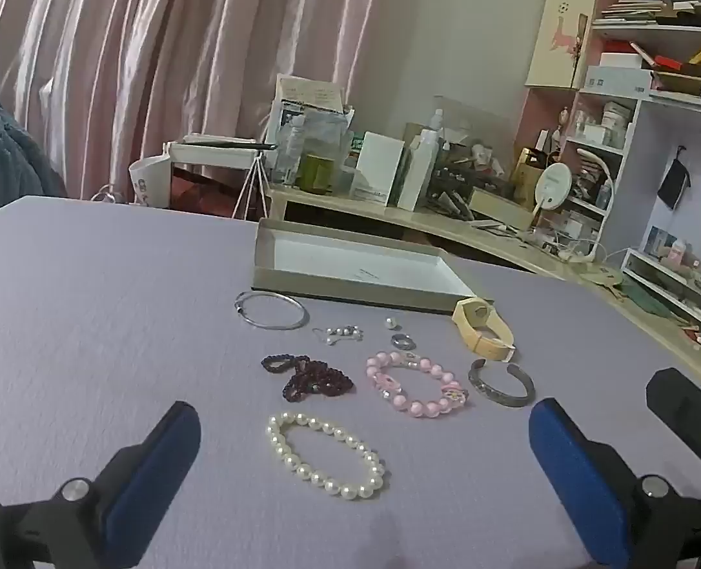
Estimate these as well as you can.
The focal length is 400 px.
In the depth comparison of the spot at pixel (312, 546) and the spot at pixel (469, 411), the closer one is the spot at pixel (312, 546).
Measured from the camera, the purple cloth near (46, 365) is two hundred twenty-nine millimetres away.
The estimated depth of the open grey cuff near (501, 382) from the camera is three hundred fifty-eight millimetres.
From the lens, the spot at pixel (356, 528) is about one hundred eighty-eight millimetres away.
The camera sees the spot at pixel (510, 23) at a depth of one thousand two hundred twenty-five millimetres.
